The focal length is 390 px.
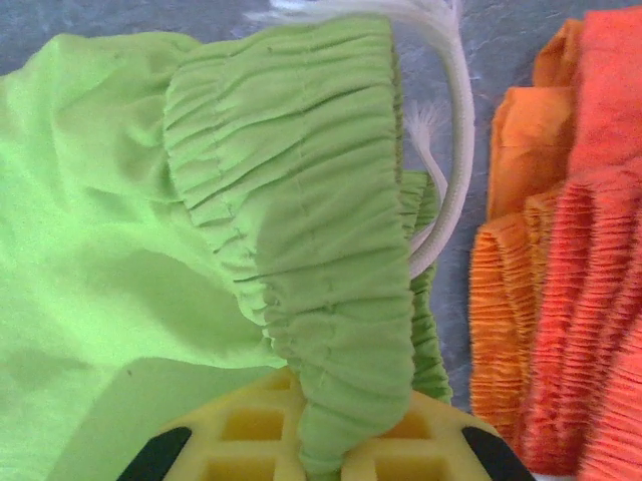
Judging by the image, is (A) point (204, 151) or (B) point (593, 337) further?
(B) point (593, 337)

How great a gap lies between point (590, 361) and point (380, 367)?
0.151m

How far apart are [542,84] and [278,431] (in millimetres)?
230

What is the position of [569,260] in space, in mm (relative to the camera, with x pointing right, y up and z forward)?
(103, -10, 165)

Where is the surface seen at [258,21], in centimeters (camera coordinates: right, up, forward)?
(-3.7, 12.0, 21.6)

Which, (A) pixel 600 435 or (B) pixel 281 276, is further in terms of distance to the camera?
(A) pixel 600 435

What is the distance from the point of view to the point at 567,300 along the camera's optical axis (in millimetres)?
166

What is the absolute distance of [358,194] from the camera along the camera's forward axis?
61 millimetres

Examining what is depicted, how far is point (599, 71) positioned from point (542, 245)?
3.31 inches

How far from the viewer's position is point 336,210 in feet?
0.202

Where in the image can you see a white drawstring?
[456, 120]

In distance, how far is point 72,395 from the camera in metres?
0.155

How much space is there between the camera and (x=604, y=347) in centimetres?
15.6

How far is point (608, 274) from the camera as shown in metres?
0.153

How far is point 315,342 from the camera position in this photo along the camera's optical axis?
0.061 metres

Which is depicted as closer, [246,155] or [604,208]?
[246,155]

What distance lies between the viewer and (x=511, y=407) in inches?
8.52

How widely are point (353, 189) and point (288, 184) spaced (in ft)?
0.036

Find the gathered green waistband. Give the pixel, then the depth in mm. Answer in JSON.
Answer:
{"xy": [331, 291], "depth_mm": 61}

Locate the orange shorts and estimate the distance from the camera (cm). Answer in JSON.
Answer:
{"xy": [562, 281], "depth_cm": 16.6}
